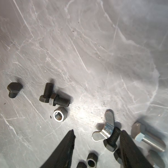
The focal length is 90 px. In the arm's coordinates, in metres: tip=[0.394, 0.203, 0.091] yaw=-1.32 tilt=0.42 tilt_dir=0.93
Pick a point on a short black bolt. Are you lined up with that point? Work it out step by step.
Short black bolt: pixel (113, 136)
Where the gripper would land: (107, 105)
Error right in the image ≈ 0.012 m
Error up in the image ≈ -0.046 m
Image right, in the arm's axes = (cos(yaw), sin(yaw)) = (cos(-1.32), sin(-1.32)) = (0.248, -0.969)
Image up, in the arm's axes = (-sin(yaw), cos(yaw)) = (0.969, 0.248)
Move = error right · image right + error up · image up = 0.012 · (0.248, -0.969) + (-0.046) · (0.969, 0.248) = (-0.042, -0.023) m
New position = tip + move = (0.394, 0.203) + (-0.042, -0.023) = (0.352, 0.180) m
Distance to move = √((-0.042)² + (-0.023)²) = 0.048 m
Lined up (within 0.02 m)? 0.048 ≥ 0.02, so no
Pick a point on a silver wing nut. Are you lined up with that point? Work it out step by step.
Silver wing nut: pixel (104, 131)
Where the gripper would land: (107, 105)
Error right in the image ≈ -0.003 m
Error up in the image ≈ -0.037 m
Image right, in the arm's axes = (cos(yaw), sin(yaw)) = (cos(-1.32), sin(-1.32)) = (0.248, -0.969)
Image up, in the arm's axes = (-sin(yaw), cos(yaw)) = (0.969, 0.248)
Move = error right · image right + error up · image up = -0.003 · (0.248, -0.969) + (-0.037) · (0.969, 0.248) = (-0.037, -0.006) m
New position = tip + move = (0.394, 0.203) + (-0.037, -0.006) = (0.357, 0.197) m
Distance to move = √((-0.037)² + (-0.006)²) = 0.037 m
Lined up (within 0.02 m)? 0.037 ≥ 0.02, so no
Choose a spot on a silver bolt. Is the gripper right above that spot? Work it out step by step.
Silver bolt: pixel (147, 139)
Where the gripper would land: (107, 105)
Error right in the image ≈ 0.063 m
Error up in the image ≈ -0.038 m
Image right, in the arm's axes = (cos(yaw), sin(yaw)) = (cos(-1.32), sin(-1.32)) = (0.248, -0.969)
Image up, in the arm's axes = (-sin(yaw), cos(yaw)) = (0.969, 0.248)
Move = error right · image right + error up · image up = 0.063 · (0.248, -0.969) + (-0.038) · (0.969, 0.248) = (-0.021, -0.070) m
New position = tip + move = (0.394, 0.203) + (-0.021, -0.070) = (0.373, 0.133) m
Distance to move = √((-0.021)² + (-0.070)²) = 0.073 m
Lined up (within 0.02 m)? 0.073 ≥ 0.02, so no
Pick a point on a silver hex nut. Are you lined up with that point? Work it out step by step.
Silver hex nut: pixel (60, 115)
Where the gripper would land: (107, 105)
Error right in the image ≈ -0.092 m
Error up in the image ≈ -0.025 m
Image right, in the arm's axes = (cos(yaw), sin(yaw)) = (cos(-1.32), sin(-1.32)) = (0.248, -0.969)
Image up, in the arm's axes = (-sin(yaw), cos(yaw)) = (0.969, 0.248)
Move = error right · image right + error up · image up = -0.092 · (0.248, -0.969) + (-0.025) · (0.969, 0.248) = (-0.047, 0.083) m
New position = tip + move = (0.394, 0.203) + (-0.047, 0.083) = (0.347, 0.286) m
Distance to move = √((-0.047)² + 0.083²) = 0.095 m
Lined up (within 0.02 m)? 0.095 ≥ 0.02, so no
